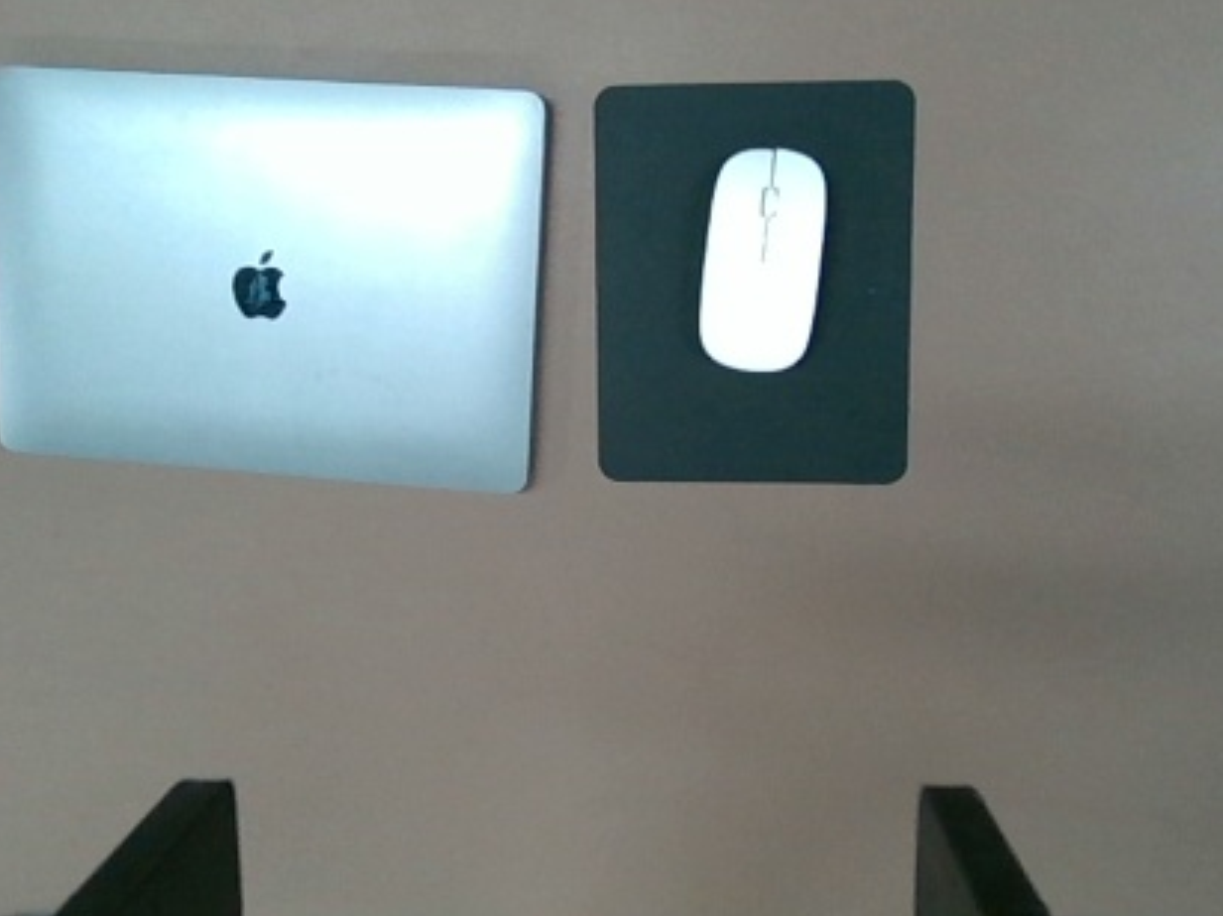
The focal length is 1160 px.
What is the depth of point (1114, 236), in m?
0.588
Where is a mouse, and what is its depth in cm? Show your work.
Location: (763, 269)
Edges: (750, 369), (775, 150)
Apparent span = sqrt((775 - 750)**2 + (369 - 150)**2) = 220 px
Physical span ~ 11.2 cm
Distance = focal length * physical span / apparent span = 1160 * 11.2 / 220 = 59.1 cm
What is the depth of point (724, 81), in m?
0.592
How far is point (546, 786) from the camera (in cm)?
65.5
